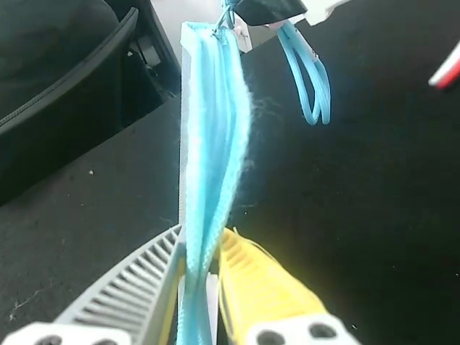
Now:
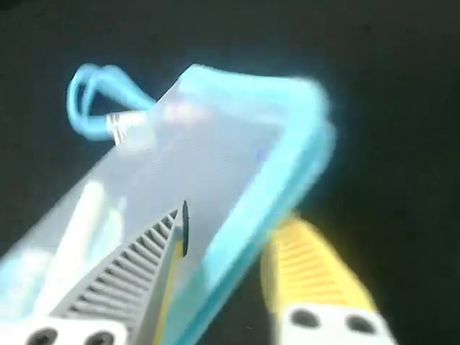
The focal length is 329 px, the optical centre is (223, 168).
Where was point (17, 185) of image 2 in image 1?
[139, 209]
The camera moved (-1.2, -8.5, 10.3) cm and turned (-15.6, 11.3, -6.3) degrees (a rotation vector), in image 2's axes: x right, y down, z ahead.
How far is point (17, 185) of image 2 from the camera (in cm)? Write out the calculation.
In image 1: (139, 209)
Lens distortion: small
Corrected for the turn = (139, 209) rotated by (15.6, -11.3, 6.3) degrees = (65, 104)
Parallax in y = 104 - 185 = -81 px
Pixels from centre = 104 - 168 = -64 px
Depth = (focal length * move down - pixels from centre * move ahead) / parallax = (329 * (-8.5) - (-64) * 10.3) / (-81) = (-2796.5 - (-659.2)) / (-81) = -2137.3 / (-81) = 26.4 cm
